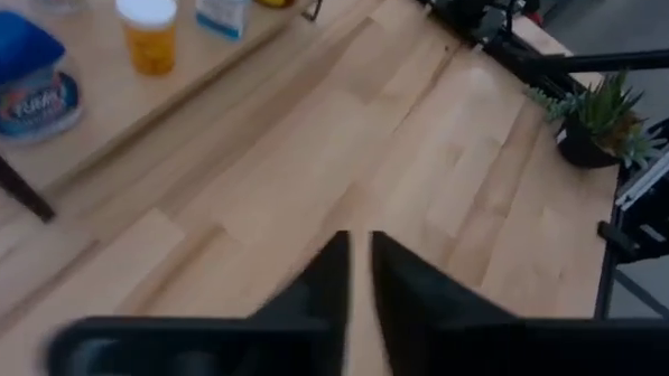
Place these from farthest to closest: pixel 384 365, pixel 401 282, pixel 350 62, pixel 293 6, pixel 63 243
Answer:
1. pixel 350 62
2. pixel 293 6
3. pixel 384 365
4. pixel 63 243
5. pixel 401 282

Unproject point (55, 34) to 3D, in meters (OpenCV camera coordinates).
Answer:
(-0.254, -0.140, 0.324)

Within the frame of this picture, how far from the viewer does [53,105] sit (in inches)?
10.37

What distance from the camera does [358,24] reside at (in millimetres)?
544

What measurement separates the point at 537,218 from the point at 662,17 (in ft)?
14.30

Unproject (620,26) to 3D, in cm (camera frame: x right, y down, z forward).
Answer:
(239.8, -136.0, 304.1)

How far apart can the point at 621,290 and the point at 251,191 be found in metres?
2.00

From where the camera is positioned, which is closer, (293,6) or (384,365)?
(384,365)

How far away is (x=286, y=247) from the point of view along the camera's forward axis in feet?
1.18

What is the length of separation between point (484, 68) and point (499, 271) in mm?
346

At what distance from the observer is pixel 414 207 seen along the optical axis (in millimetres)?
431

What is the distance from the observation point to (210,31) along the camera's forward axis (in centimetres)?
38.1

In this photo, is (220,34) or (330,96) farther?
(330,96)

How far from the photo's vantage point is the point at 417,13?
605mm

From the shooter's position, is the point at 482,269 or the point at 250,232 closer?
the point at 250,232

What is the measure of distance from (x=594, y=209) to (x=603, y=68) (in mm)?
214

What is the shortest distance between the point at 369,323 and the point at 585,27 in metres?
3.43

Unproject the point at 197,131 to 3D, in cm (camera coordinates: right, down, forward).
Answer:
(-14.4, -6.0, 37.9)

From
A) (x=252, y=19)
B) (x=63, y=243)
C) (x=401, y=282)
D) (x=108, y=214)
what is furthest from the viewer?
(x=252, y=19)

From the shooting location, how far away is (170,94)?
339 mm

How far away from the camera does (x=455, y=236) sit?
43.2 centimetres

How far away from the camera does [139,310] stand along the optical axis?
11.61 inches

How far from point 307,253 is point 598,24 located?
363.3 cm
